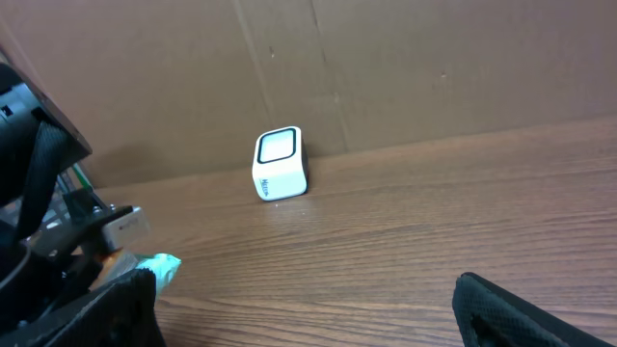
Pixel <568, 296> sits ten inches from the camera.
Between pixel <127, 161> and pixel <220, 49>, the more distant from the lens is pixel <127, 161>.
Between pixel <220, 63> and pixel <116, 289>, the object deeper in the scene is pixel <220, 63>.
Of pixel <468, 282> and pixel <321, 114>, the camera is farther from pixel <321, 114>.
